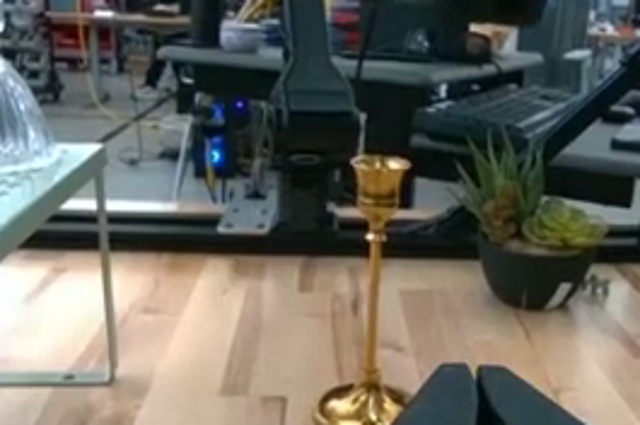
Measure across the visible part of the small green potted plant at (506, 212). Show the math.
Real span ≈ 13.0 cm
Edges: (466, 169), (577, 288)
Apparent span = √((577 − 466)² + (288 − 169)²) = 163 px
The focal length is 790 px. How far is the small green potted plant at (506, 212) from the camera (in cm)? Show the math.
Distance = focal length × real span ÷ apparent span = 790 × 13.0 ÷ 163 = 63.0 cm
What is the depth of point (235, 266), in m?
0.627
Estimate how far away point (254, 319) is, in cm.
54.2
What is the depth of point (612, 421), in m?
0.452
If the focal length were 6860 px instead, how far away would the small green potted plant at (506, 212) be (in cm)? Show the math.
Distance = focal length × real span ÷ apparent span = 6860 × 13.0 ÷ 163 = 547.1 cm
